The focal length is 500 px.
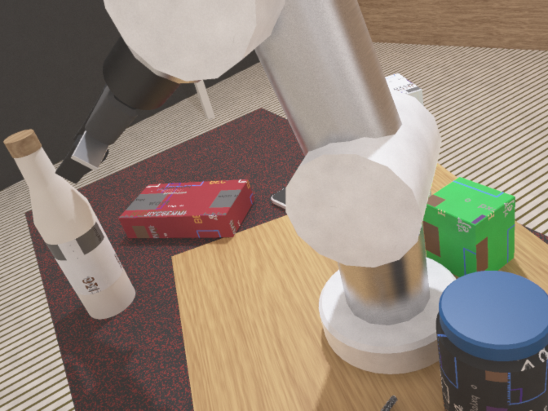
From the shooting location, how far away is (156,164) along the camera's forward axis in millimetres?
951

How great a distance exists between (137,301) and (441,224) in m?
0.37

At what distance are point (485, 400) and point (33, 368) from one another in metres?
1.67

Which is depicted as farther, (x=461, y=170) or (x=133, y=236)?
(x=461, y=170)

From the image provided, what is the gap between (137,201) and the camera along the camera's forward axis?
0.75 metres

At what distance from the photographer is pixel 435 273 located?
0.48 metres

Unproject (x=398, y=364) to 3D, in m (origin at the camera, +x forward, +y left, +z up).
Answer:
(0.428, -0.107, -0.137)

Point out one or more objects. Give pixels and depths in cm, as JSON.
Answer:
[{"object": "bottle", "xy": [72, 232], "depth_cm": 54.3}, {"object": "jar", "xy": [497, 344], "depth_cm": 30.5}, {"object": "box", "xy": [470, 227], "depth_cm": 46.5}]

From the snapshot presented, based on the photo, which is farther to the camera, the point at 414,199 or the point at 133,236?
the point at 133,236

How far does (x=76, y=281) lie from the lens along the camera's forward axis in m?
0.58

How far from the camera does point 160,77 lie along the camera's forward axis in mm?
373

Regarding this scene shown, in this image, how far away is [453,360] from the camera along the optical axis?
0.33 meters

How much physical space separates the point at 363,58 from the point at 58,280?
55.1 centimetres

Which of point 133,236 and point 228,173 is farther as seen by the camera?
point 228,173

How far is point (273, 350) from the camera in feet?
1.63

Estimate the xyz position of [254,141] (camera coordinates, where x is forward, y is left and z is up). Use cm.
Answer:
(93.1, 3.6, 11.9)

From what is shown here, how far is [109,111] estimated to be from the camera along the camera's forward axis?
40.8cm

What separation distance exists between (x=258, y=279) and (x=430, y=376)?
0.765ft
